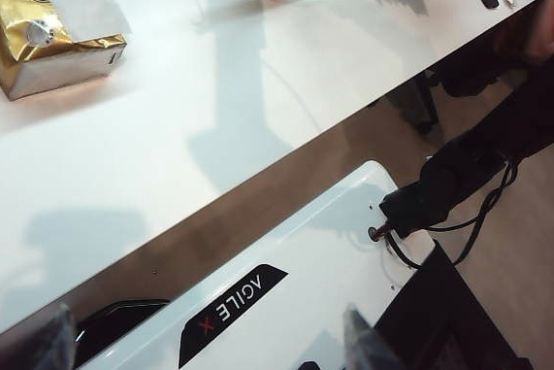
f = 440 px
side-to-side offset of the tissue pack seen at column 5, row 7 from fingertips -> Left 189 mm.
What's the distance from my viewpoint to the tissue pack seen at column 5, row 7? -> 351 mm.
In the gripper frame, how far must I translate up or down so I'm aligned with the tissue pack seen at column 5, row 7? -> Up 8 mm.
